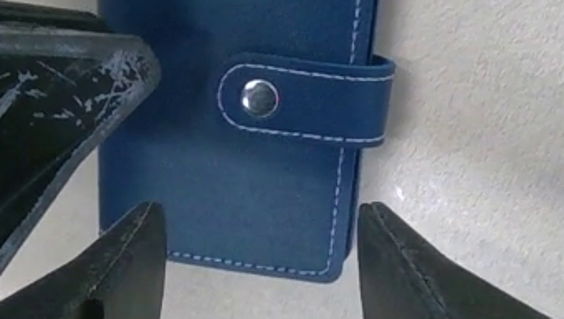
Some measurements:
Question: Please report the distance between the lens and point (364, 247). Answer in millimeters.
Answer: About 142 mm

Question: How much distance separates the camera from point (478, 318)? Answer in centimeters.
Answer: About 8.7 cm

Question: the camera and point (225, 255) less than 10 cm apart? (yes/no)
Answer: No

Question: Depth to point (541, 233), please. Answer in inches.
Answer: About 7.8 in

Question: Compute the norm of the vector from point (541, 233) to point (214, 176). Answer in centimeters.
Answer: About 9.1 cm

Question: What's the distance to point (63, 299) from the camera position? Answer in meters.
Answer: About 0.092 m

